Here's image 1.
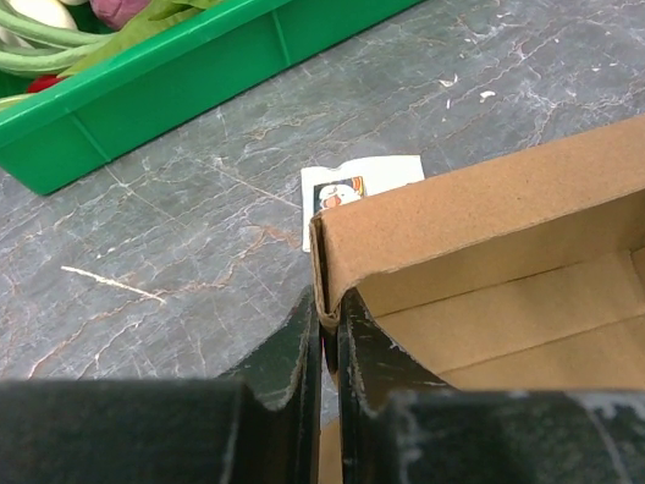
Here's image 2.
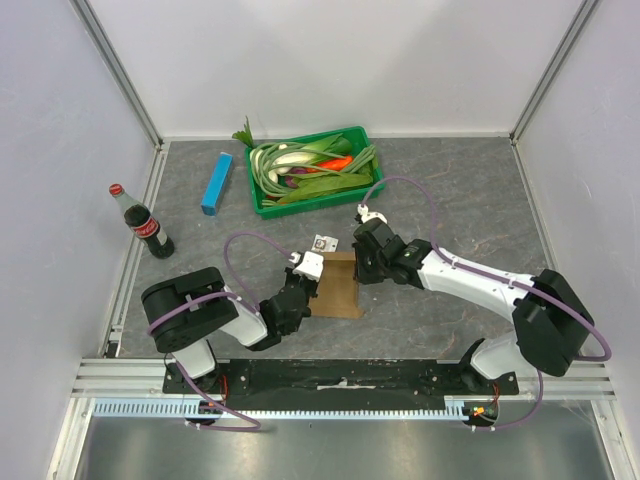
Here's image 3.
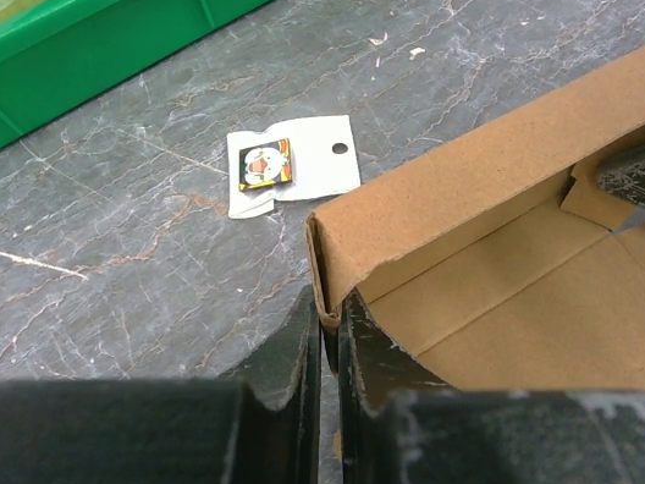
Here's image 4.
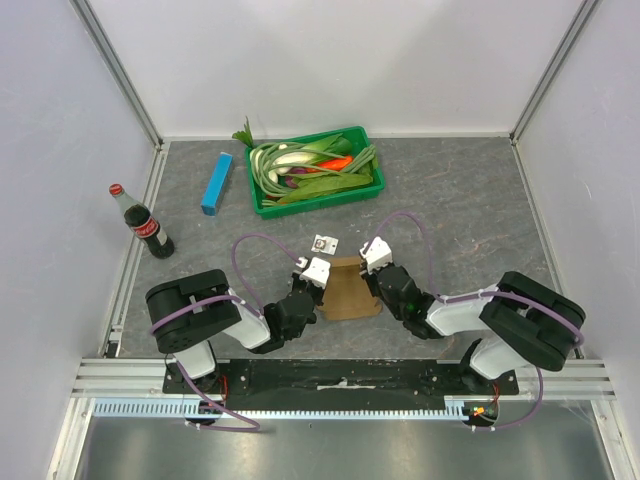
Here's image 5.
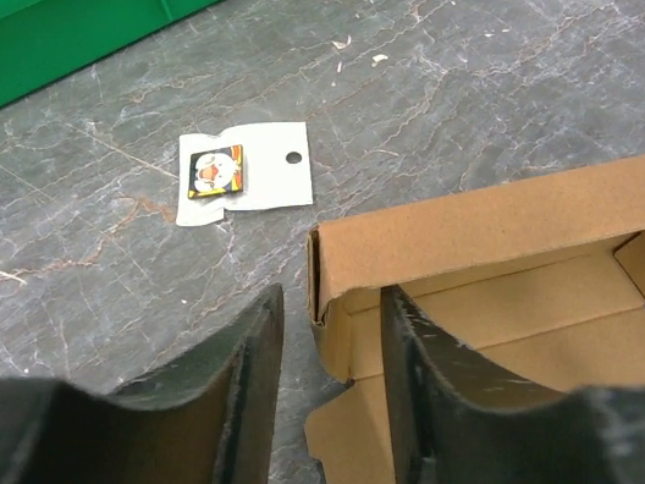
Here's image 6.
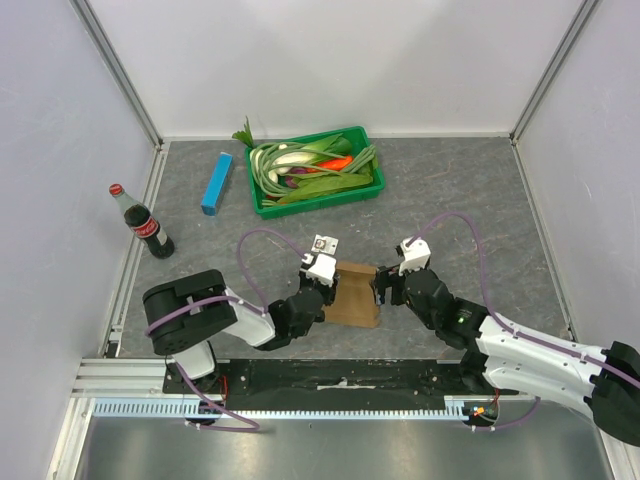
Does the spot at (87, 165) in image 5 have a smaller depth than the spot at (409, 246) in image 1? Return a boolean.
false

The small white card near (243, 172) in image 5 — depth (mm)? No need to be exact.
approximately 225 mm

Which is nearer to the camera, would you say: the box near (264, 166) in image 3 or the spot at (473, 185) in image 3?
the spot at (473, 185) in image 3

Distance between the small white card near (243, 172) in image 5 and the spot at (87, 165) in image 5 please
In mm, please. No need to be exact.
approximately 86 mm

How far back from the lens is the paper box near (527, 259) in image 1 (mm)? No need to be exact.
approximately 175 mm

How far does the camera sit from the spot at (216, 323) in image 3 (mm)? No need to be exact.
approximately 207 mm

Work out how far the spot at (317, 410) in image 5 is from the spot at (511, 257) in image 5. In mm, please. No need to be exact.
approximately 103 mm

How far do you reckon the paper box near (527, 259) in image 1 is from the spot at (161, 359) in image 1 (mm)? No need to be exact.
approximately 164 mm

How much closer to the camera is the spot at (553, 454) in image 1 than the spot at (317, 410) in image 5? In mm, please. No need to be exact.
151 mm

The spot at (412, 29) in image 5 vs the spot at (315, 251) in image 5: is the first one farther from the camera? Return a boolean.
true

